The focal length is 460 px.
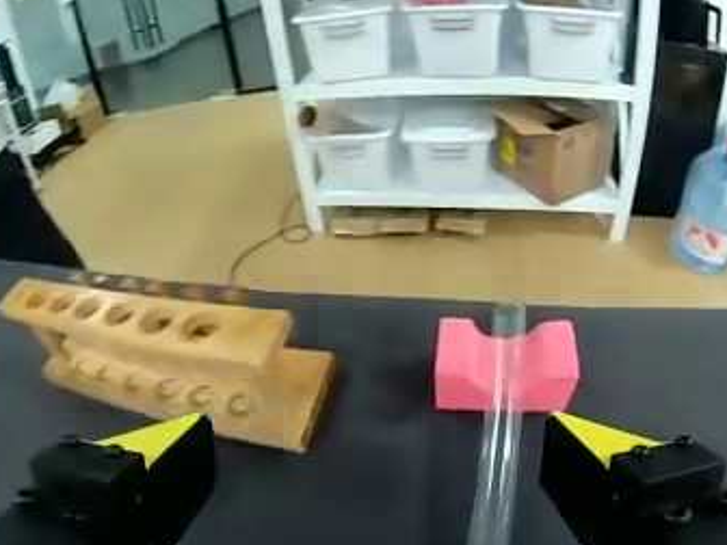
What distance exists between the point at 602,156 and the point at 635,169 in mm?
126

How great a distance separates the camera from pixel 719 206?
1.104 meters

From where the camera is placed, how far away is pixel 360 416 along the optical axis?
27.0 centimetres

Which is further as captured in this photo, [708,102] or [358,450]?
[708,102]

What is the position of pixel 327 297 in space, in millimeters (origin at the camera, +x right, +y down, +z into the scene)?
(-28, 19, 354)

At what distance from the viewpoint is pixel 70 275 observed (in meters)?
0.423

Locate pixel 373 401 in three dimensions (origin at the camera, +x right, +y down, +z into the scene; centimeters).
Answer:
(0.5, 8.0, 27.6)

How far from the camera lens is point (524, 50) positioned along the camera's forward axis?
125.3 centimetres

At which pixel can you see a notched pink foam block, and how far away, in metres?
(548, 370), 0.232 metres

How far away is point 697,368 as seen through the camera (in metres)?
0.248

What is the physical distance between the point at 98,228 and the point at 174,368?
2.248 meters

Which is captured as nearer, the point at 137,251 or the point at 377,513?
the point at 377,513

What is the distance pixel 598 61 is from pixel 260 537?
136.8 cm

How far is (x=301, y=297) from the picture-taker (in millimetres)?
358

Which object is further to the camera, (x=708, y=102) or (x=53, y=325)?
(x=708, y=102)

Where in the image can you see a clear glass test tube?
[487, 494]

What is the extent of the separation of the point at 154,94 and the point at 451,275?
3.364m

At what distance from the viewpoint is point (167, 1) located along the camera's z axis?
2.954 metres

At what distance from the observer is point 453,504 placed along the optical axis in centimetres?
21.7
